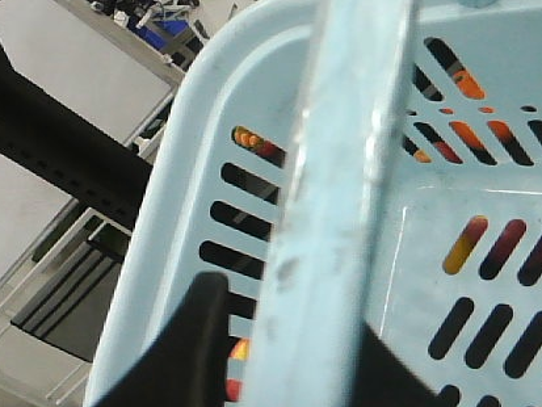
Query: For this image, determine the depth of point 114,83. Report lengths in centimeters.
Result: 151.0 cm
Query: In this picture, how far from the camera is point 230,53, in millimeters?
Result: 254 mm
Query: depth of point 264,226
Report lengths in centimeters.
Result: 29.8 cm
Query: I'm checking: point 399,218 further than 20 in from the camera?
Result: no
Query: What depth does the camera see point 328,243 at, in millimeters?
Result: 79 mm
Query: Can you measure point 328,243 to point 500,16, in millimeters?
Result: 156 mm
